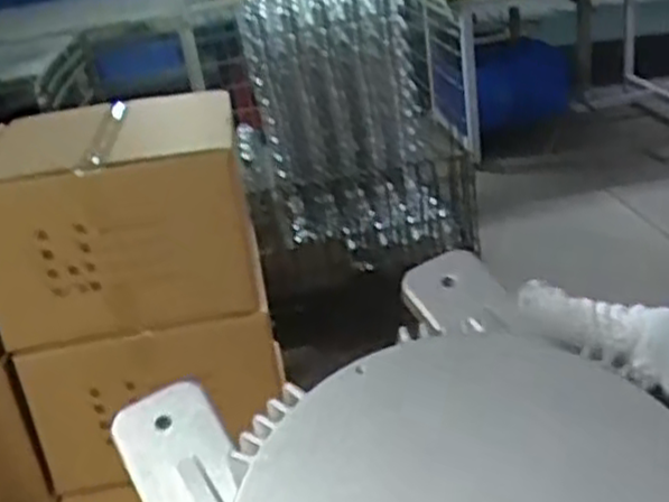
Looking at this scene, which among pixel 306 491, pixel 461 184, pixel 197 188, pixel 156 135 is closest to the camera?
pixel 306 491

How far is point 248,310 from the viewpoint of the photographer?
137.4 centimetres

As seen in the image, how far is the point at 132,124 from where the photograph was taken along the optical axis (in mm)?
1572

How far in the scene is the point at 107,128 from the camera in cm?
159.0

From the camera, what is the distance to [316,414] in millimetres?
312

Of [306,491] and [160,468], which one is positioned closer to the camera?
[306,491]

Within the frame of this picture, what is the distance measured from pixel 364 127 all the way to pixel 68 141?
1363 millimetres

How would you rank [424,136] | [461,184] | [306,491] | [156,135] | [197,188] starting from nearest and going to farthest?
[306,491]
[197,188]
[156,135]
[461,184]
[424,136]

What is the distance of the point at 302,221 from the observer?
259.2 cm

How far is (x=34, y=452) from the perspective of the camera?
4.702 feet

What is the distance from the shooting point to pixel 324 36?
2.616 m

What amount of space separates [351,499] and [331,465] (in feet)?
0.047

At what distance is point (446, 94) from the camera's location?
2.840 meters

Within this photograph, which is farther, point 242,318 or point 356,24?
point 356,24

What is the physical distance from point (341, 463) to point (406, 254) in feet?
7.599

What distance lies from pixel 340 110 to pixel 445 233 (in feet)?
1.702

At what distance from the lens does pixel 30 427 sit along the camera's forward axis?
141.8cm

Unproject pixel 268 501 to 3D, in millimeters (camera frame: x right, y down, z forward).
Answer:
(-22, 85, 290)

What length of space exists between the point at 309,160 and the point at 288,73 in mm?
351

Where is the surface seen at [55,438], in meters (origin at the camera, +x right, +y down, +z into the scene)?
(-0.466, 0.314, 1.437)

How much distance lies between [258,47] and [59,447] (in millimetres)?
1504

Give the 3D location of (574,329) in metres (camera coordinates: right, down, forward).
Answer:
(0.097, 0.032, 0.340)
